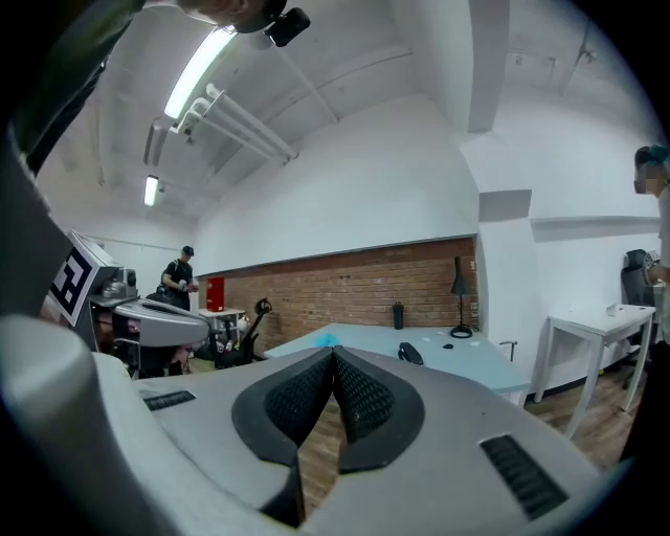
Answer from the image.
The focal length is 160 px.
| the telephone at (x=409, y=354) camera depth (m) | 0.62 |
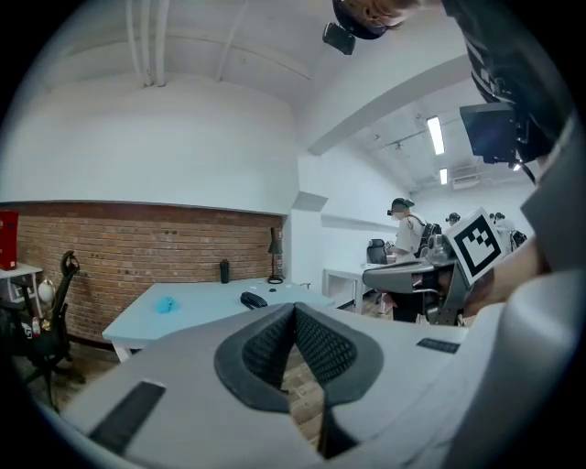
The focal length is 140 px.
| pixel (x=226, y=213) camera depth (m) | 1.24 |
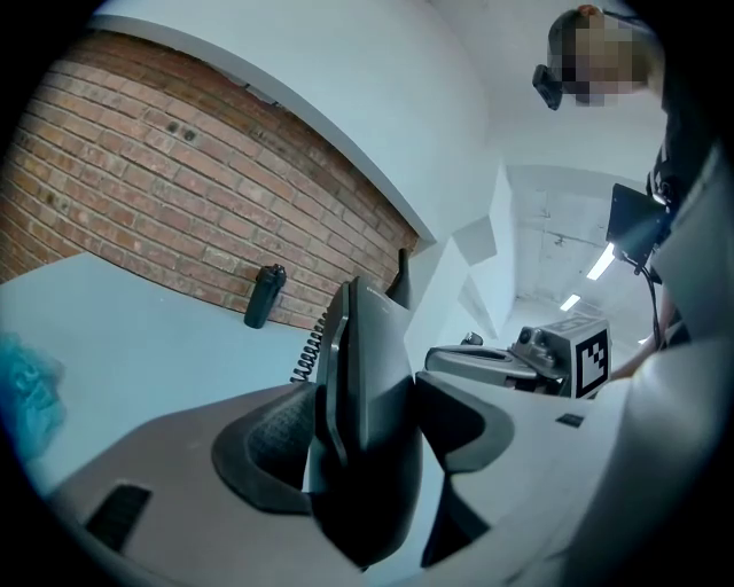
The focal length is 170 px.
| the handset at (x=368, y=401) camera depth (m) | 0.08 |
